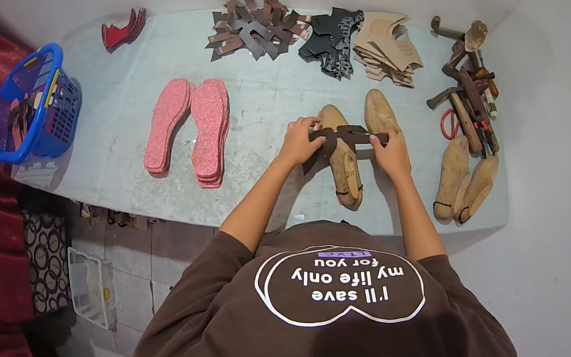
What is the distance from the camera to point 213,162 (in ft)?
1.831

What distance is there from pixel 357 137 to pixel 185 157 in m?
0.436

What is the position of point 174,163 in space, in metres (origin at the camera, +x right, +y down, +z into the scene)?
(-0.289, -0.034, 0.603)

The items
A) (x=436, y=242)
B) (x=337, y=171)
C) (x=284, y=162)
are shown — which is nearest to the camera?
(x=436, y=242)

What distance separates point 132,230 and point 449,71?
65.96 inches

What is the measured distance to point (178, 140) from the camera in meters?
0.611

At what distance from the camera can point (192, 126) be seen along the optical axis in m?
0.614

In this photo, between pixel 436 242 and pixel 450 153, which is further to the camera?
pixel 450 153

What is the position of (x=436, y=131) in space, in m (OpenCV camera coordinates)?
(0.415, -0.126, 0.593)

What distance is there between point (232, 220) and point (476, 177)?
61.6 centimetres

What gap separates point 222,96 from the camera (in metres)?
0.597

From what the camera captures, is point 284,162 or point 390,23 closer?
point 284,162

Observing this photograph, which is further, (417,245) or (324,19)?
(324,19)

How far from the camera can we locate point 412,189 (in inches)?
16.97

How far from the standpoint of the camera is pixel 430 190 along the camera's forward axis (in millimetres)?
572

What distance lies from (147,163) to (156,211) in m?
0.124

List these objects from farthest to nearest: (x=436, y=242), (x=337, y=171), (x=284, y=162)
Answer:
(x=337, y=171) > (x=284, y=162) > (x=436, y=242)

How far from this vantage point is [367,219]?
1.830 feet

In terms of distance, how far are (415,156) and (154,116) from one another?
69.9cm

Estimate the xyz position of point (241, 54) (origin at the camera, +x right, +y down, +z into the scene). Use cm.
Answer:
(-13.4, -35.1, 65.0)

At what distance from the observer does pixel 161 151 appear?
568mm

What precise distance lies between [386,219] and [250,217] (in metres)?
0.338

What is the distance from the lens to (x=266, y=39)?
0.643 meters
